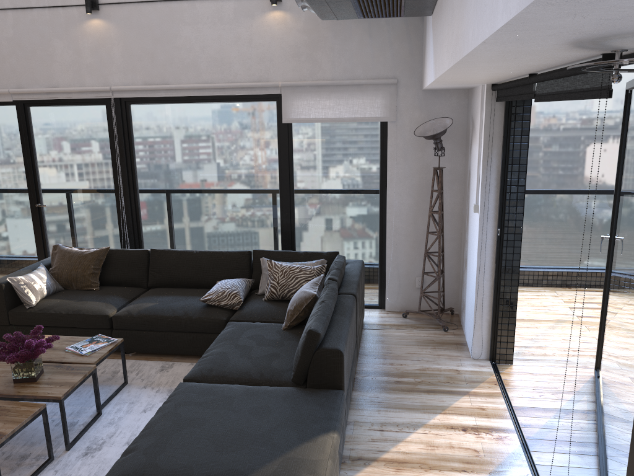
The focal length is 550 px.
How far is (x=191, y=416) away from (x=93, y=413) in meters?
1.13

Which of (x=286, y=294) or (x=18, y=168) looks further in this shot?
(x=18, y=168)

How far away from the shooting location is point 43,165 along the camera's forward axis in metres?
5.55

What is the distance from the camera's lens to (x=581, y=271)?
5.98 m

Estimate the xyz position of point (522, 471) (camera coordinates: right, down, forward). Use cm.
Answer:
(110, 120, 294)

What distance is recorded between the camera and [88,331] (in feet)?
14.6

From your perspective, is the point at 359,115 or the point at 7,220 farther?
the point at 7,220

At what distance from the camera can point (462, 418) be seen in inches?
136

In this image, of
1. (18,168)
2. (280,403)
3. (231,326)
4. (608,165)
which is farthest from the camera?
(608,165)

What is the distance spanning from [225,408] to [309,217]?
2676 millimetres

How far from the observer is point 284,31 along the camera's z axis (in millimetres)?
4838

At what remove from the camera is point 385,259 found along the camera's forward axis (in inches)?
207

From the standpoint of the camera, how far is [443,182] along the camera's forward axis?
195 inches

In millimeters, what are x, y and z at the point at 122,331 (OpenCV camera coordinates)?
(-1556, 682, 4386)

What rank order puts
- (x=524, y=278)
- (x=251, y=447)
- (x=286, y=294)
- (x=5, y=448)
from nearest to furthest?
(x=251, y=447), (x=5, y=448), (x=286, y=294), (x=524, y=278)

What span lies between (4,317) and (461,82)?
13.1 feet

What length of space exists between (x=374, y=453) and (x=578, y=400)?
1.56m

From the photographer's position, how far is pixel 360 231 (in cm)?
525

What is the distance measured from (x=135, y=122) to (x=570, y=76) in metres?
4.21

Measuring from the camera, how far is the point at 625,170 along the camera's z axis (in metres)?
3.25

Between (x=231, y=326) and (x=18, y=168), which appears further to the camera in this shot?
(x=18, y=168)

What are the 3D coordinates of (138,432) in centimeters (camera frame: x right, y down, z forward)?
(-109, 114, 336)

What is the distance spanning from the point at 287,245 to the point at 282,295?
981 mm
